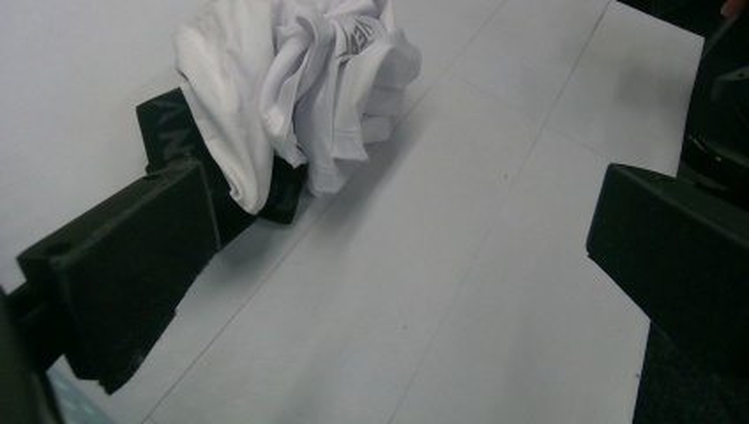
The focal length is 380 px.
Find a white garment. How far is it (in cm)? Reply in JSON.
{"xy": [297, 68], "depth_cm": 19.8}
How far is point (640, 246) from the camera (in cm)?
7.6
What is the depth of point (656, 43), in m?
0.40
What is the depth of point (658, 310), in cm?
7.3
